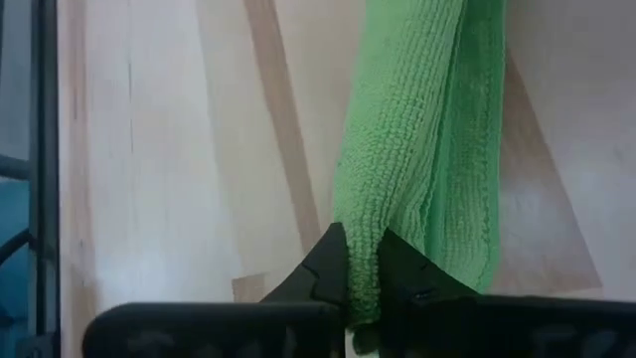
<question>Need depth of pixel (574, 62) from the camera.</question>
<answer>11.3 cm</answer>
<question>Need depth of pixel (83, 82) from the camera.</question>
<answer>19.0 cm</answer>
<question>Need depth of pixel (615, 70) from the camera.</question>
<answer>10.8 cm</answer>
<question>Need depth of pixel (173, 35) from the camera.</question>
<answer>17.4 cm</answer>
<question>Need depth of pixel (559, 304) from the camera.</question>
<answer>3.6 cm</answer>
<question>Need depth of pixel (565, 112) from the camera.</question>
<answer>11.1 cm</answer>
